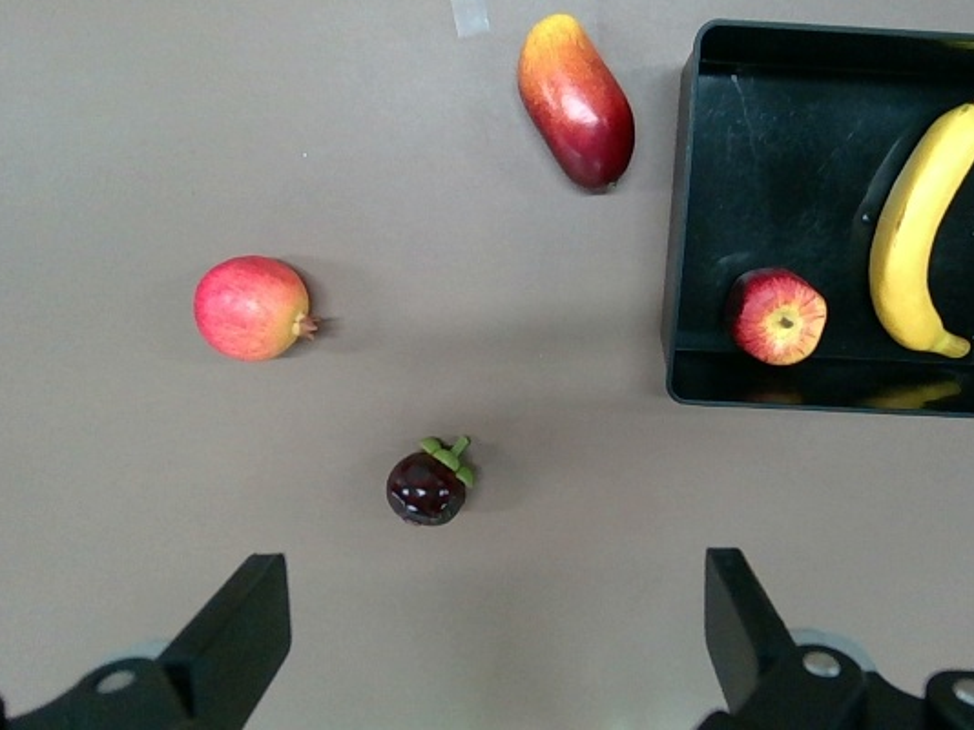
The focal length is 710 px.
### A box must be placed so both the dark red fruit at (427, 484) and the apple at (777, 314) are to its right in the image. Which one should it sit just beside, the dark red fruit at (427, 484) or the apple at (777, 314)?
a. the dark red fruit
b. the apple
a.

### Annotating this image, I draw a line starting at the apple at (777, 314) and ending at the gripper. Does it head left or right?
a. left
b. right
a.

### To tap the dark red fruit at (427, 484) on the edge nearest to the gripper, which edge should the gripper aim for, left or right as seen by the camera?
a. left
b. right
b.

